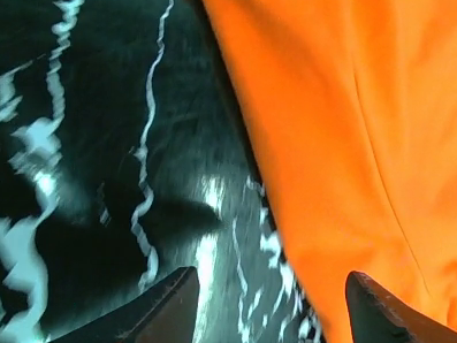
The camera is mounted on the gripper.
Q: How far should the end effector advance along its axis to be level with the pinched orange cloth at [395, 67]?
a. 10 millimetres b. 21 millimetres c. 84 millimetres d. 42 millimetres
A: c. 84 millimetres
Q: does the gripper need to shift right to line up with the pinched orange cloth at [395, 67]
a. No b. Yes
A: b. Yes
